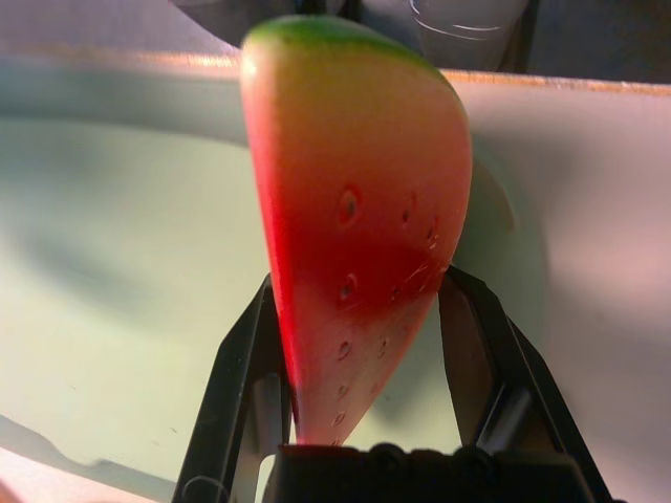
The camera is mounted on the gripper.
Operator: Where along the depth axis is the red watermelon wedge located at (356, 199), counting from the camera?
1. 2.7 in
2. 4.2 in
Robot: 1
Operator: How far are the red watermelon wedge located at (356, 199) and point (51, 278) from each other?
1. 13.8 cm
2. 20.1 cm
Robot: 2
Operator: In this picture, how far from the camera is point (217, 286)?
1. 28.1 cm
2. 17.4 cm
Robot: 2
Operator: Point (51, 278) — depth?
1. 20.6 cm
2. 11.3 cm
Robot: 1
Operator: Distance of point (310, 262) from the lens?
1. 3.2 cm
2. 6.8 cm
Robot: 2
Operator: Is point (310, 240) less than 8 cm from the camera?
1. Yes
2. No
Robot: 1
